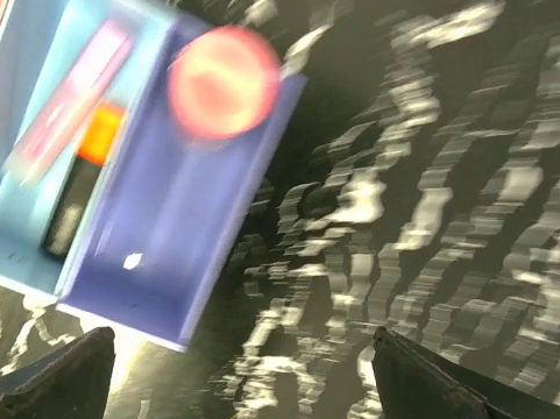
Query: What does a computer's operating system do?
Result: It manages the computer's hardware and lets other programs run on it.
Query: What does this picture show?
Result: A blurry close-up from above shows a purple bin with a round pinkish-red object in it, beside a light blue bin holding a few long items, on a dark surface with pale, wavy streaks, with two dark gripper fingers at the bottom.
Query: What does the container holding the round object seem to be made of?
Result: It seems to be made of smooth plastic.
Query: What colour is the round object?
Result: Pinkish red
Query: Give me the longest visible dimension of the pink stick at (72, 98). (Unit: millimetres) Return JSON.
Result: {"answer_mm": 117}
